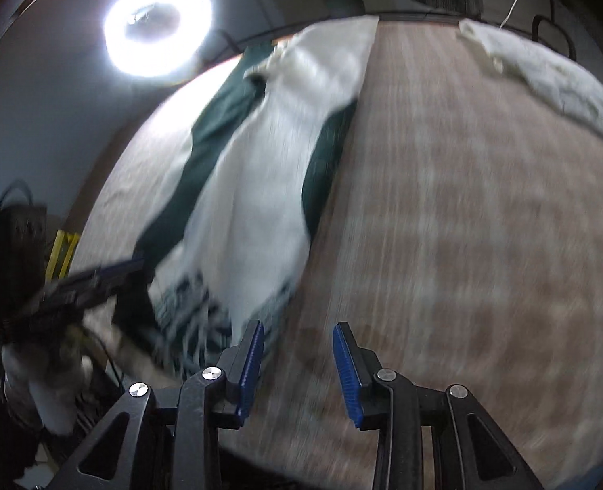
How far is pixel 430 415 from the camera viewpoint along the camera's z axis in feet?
0.191

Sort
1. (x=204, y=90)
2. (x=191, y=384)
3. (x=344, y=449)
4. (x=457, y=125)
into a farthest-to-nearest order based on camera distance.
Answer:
(x=204, y=90), (x=457, y=125), (x=344, y=449), (x=191, y=384)

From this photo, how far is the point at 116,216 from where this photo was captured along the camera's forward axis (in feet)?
1.008

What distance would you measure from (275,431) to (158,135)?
514 mm

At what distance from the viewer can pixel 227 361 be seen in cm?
8.2

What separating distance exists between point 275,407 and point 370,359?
8.5cm

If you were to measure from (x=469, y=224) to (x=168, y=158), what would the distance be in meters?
0.367

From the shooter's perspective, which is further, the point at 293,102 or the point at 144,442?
the point at 293,102

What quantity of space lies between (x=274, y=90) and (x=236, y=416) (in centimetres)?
28.4

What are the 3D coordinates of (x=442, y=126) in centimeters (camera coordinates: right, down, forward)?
(11.7, -9.9, 16.5)

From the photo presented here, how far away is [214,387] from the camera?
6.6 centimetres

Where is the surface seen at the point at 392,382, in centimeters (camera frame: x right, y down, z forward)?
(3.0, 4.4, 6.8)

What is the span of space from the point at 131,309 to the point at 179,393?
0.598ft

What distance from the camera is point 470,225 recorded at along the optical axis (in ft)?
0.421

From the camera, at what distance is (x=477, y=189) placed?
13.5 cm

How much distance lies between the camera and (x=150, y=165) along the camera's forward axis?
333mm

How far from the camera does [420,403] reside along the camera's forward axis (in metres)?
0.062

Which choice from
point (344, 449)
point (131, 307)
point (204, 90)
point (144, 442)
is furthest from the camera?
point (204, 90)

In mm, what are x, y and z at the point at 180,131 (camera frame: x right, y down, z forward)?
(-199, -191, 348)

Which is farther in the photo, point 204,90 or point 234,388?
point 204,90

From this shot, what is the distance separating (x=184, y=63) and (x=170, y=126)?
29.0 cm

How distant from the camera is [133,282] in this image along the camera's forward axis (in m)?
0.209

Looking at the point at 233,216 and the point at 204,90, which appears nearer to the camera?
the point at 233,216
